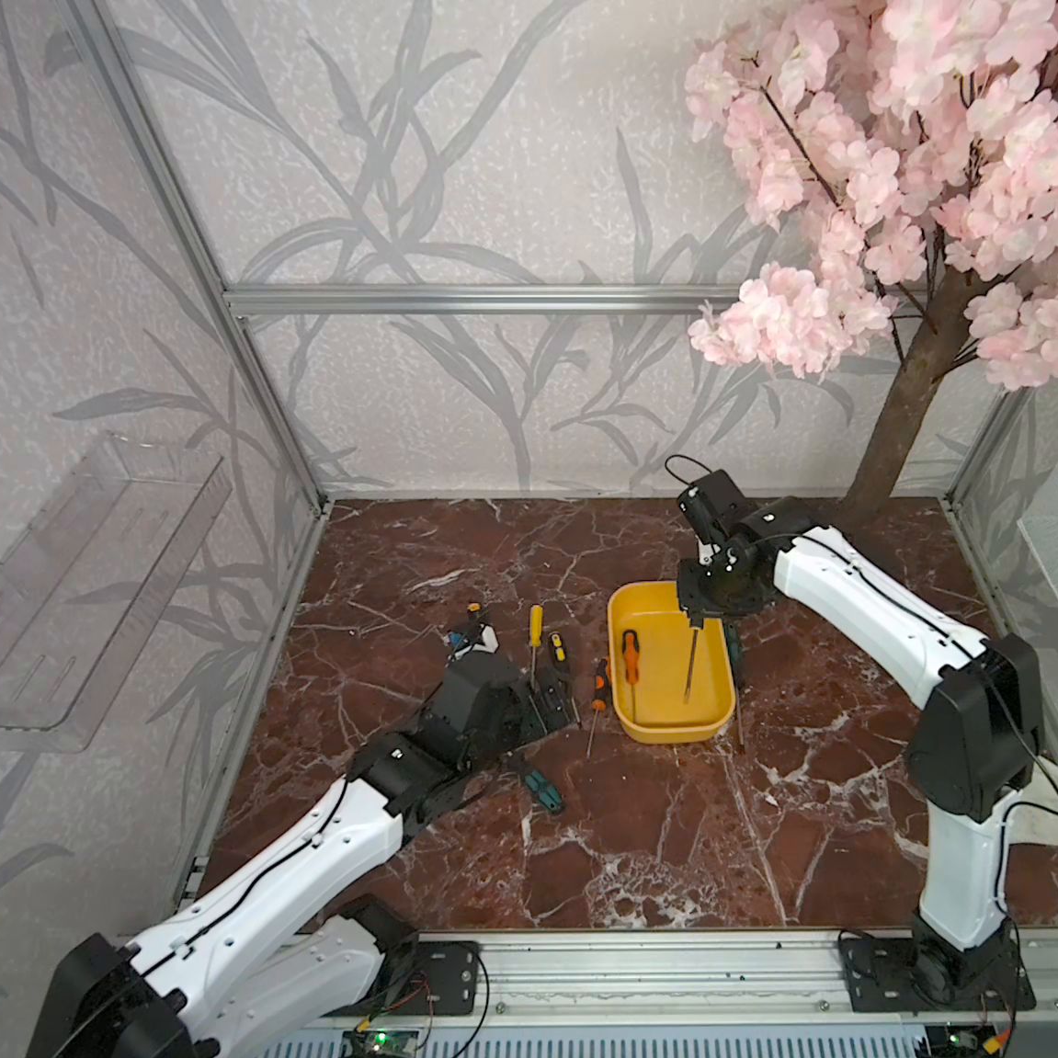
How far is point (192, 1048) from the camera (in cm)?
40.2
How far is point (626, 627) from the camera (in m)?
1.04
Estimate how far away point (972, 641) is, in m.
0.52
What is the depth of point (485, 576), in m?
1.11
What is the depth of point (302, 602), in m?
1.09
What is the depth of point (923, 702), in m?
0.53
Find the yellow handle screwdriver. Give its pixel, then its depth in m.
(536, 618), 1.047 m
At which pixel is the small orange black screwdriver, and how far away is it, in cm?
(602, 670), 98.5 cm
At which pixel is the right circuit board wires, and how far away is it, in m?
(964, 1057), 0.730 m
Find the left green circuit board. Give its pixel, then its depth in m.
(382, 1050), 0.713 m
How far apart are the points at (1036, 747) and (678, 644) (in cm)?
53.7
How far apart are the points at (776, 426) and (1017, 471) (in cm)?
39.6
